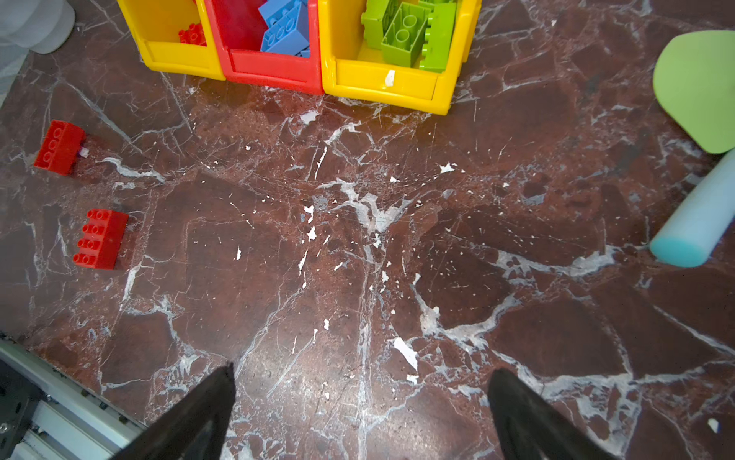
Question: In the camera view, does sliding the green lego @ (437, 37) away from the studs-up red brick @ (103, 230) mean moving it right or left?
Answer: Right.

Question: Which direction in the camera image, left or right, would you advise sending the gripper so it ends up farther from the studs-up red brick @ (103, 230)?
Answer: Right.

